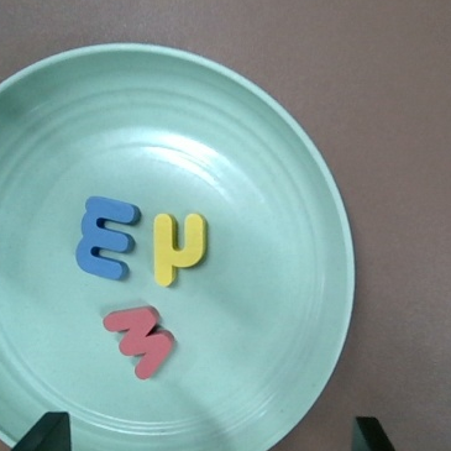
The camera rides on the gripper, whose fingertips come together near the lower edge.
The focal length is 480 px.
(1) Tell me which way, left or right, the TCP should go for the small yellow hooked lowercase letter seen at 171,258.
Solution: left
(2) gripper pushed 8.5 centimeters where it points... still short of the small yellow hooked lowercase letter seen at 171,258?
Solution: no
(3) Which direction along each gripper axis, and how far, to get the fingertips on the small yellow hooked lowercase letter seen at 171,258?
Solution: left 2.3 centimeters, then up 5.7 centimeters, then forward 6.6 centimeters
